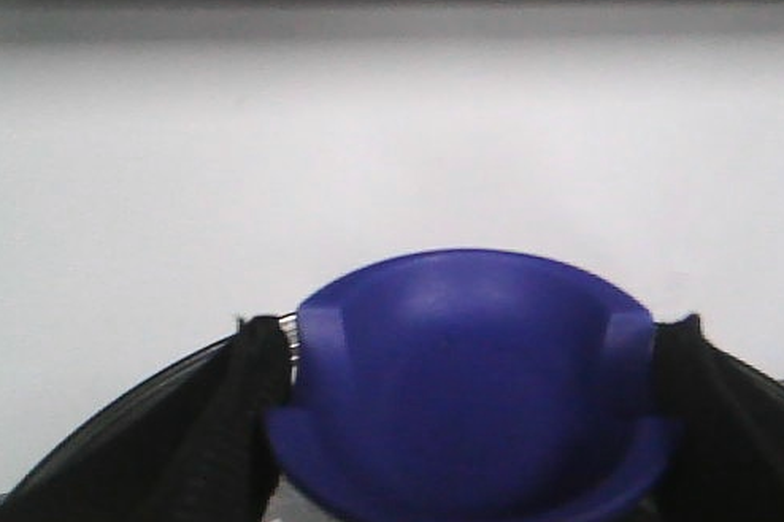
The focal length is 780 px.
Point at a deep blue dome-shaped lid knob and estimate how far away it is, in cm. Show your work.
Pixel: (467, 413)
Edges: (289, 402), (649, 402)
Size in pixels = 649 - 289 = 360 px
Physical size ~ 5.1 cm
Depth = focal length * physical size / size in pixels = 780 * 5.1 / 360 = 11.0 cm
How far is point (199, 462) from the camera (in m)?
0.079
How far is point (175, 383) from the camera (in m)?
0.087
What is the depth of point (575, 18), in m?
0.414
